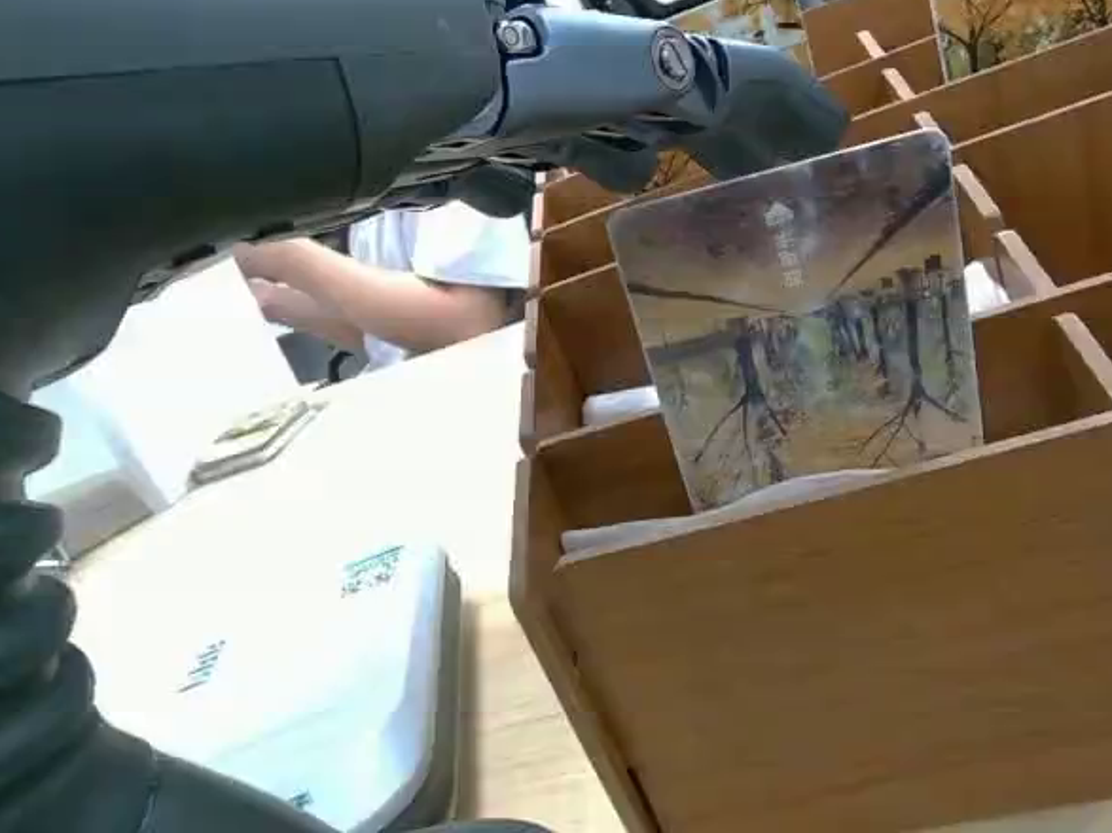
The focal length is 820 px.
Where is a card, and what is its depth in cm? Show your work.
Pixel: (792, 265)
Edges: (650, 366), (963, 284)
Size in the image = √((963 − 650)² + (366 − 284)²) = 324 px
True size ≈ 4.9 cm
Depth = focal length × true size ÷ size in the image = 820 × 4.9 ÷ 324 = 12.4 cm
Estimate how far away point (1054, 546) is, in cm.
11.6
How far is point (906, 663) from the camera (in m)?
0.13
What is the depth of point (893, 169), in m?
0.12
